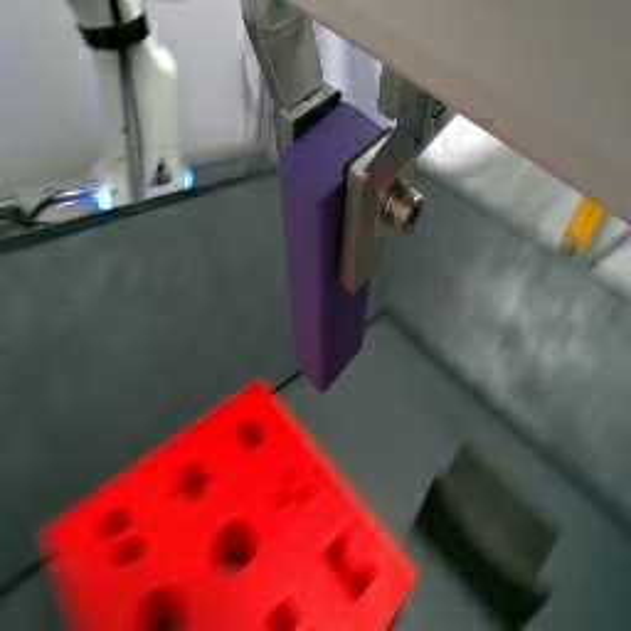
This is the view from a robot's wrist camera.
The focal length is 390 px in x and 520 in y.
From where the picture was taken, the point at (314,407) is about 51.8 centimetres away.
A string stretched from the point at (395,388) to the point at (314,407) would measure 13.0 centimetres.
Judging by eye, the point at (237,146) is 110.6 centimetres from the camera.
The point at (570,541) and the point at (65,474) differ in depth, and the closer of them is the point at (65,474).
